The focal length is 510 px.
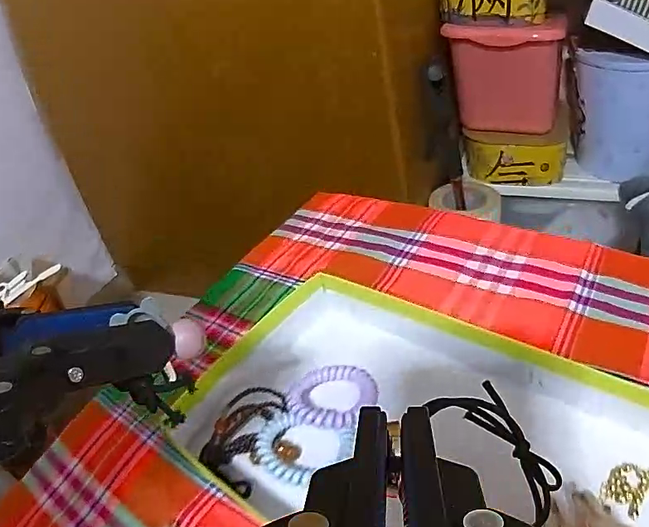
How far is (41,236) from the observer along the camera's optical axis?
3.566 feet

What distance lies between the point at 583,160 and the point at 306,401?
860 mm

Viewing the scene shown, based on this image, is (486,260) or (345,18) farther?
(345,18)

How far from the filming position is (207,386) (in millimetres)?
299

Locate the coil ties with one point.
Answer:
(330, 390)

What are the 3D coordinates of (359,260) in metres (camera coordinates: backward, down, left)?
(-0.404, -0.002, -0.028)

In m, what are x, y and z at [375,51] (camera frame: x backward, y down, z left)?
(-0.658, -0.292, -0.064)

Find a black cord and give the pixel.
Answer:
(516, 444)

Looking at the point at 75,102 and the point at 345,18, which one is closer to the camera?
the point at 345,18

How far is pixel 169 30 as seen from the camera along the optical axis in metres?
0.745

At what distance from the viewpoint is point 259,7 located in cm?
66.8

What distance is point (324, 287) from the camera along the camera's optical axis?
1.156 ft

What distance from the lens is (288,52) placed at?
0.704 m

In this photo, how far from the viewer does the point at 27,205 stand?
103.7 centimetres

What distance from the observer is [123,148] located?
3.187 ft

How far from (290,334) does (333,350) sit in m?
0.032

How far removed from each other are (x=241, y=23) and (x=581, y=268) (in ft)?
1.961

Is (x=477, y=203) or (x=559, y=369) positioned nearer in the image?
(x=559, y=369)

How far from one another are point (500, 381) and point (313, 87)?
571 millimetres
